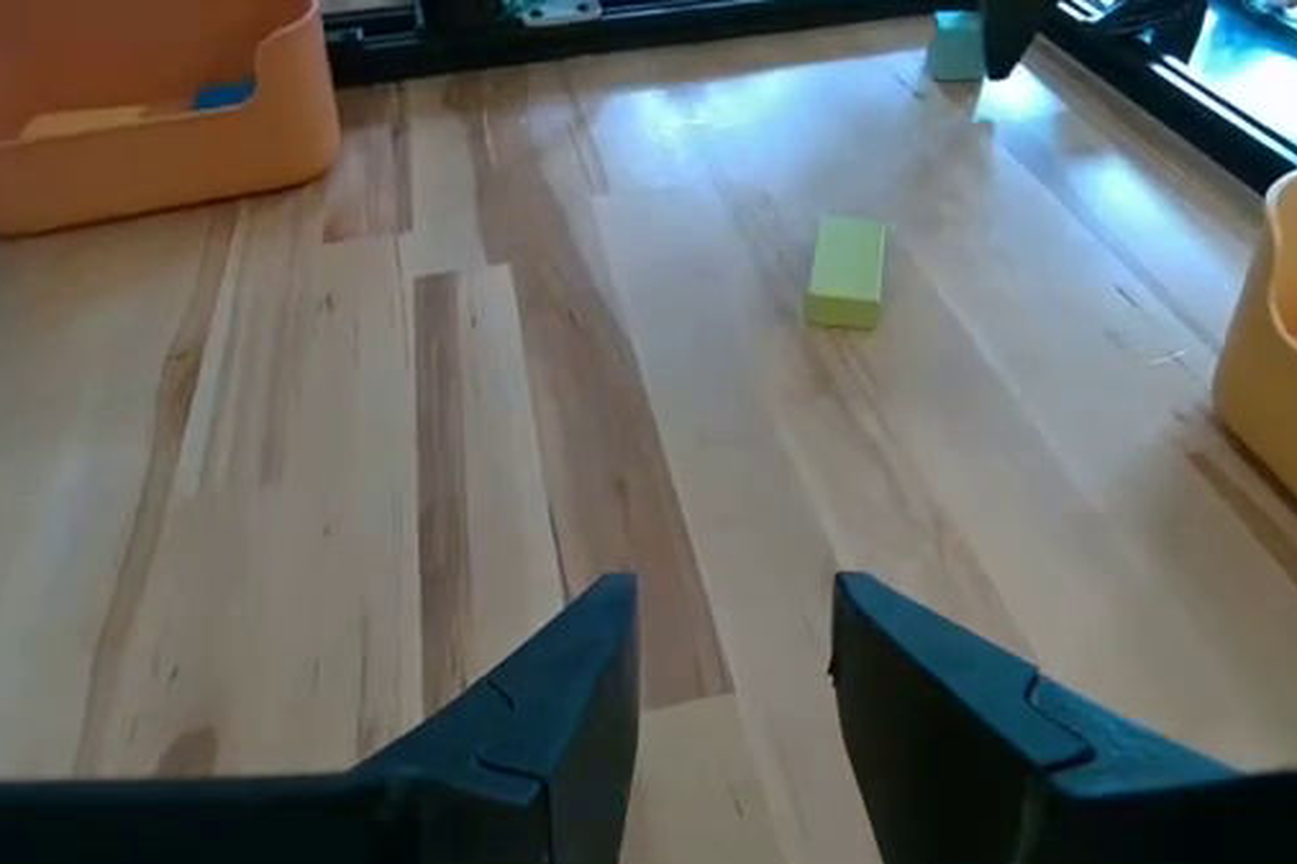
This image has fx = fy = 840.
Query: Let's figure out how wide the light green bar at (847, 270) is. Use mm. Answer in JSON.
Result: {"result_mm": 27}
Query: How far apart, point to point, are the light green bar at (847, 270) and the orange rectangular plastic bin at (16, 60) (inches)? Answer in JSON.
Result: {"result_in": 17.9}
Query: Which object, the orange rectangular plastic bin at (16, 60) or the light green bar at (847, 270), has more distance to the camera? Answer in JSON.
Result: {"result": "orange rectangular plastic bin"}
